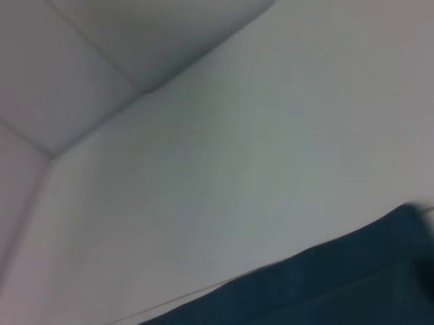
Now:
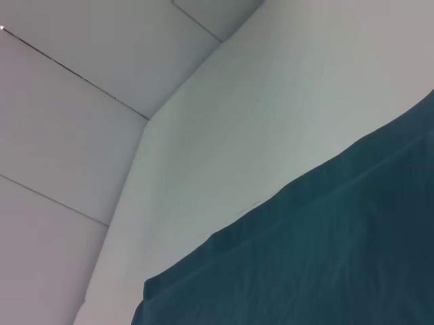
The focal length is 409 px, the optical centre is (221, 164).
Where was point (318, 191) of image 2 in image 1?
[264, 298]
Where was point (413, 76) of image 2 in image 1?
[369, 187]
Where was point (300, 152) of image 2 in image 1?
[243, 243]
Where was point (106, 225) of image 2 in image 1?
out of view
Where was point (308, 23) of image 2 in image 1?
[252, 96]
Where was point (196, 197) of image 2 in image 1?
[115, 270]
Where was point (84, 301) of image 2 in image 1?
out of view
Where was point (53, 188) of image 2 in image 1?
out of view
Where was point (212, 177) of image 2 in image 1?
[136, 249]
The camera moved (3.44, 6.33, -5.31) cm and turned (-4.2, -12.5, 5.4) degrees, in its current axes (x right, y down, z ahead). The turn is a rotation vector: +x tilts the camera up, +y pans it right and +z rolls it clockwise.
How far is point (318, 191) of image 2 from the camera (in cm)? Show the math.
Same point in image 1: (264, 298)
Lens distortion: small
Corrected for the turn = (264, 298) rotated by (4.2, 12.5, -5.4) degrees = (368, 262)
Parallax in y = 262 − 191 = 71 px
Pixels from centre = 262 − 164 = 98 px
Depth = (focal length × move down − pixels from centre × move ahead) / parallax = (409 × 6.33 − 98 × (-5.31)) / 71 = (2588.97 − (-520.38)) / 71 = 3109.35 / 71 = 43.8 cm
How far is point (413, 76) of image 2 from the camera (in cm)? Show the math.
Same point in image 1: (369, 187)
Lens distortion: small
Corrected for the turn = (369, 187) rotated by (4.2, 12.5, -5.4) degrees = (481, 138)
Parallax in x = 481 − 413 = 68 px
Pixels from centre = 481 − 221 = 260 px
Depth = (focal length × move right − pixels from centre × move ahead) / parallax = (409 × 3.44 − 260 × (-5.31)) / 68 = (1406.96 − (-1380.6)) / 68 = 2787.56 / 68 = 41.0 cm
